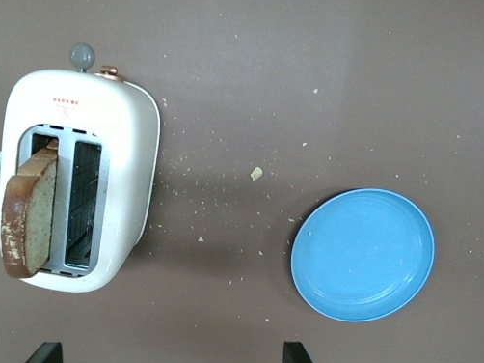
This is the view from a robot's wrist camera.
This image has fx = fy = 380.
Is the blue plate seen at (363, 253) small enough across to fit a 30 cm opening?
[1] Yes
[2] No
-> 1
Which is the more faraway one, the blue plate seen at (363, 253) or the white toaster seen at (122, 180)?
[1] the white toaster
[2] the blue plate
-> 2
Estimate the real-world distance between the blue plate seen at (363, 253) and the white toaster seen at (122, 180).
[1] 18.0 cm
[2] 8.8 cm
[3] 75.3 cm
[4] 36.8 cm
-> 4
